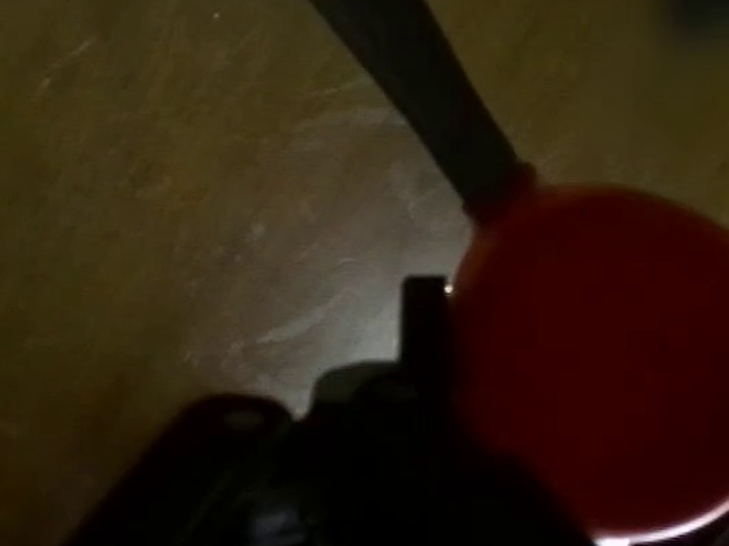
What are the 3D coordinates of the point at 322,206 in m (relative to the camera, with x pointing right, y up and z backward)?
(-0.017, 0.028, -0.420)

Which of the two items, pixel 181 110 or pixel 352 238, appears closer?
pixel 181 110

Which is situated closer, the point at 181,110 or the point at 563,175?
the point at 181,110

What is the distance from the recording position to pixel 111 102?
0.36 meters

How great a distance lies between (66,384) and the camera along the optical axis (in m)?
0.43

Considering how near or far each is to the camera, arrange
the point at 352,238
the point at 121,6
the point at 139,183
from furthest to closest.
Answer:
the point at 352,238 → the point at 139,183 → the point at 121,6

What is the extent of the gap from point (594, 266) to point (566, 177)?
320 millimetres

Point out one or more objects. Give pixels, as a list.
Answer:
- handle (387, 19)

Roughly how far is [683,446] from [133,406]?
347 mm

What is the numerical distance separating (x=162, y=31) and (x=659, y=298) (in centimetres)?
26.0

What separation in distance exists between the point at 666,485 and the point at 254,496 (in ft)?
0.20

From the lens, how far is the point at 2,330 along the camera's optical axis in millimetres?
407

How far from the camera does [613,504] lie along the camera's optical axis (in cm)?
13.7

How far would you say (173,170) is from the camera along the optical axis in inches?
15.32

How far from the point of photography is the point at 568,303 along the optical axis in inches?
5.53

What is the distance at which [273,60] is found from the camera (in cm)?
37.5

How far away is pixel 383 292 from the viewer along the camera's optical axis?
0.46 meters

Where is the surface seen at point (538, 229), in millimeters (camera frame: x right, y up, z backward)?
(25, 6, -143)
